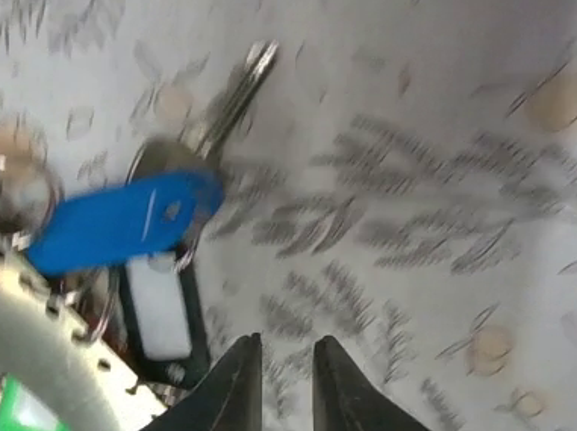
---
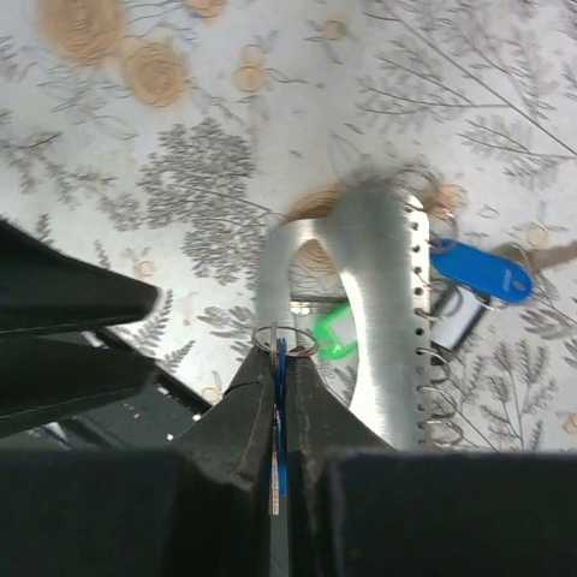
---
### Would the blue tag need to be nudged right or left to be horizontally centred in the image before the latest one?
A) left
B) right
B)

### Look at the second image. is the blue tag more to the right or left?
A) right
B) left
A)

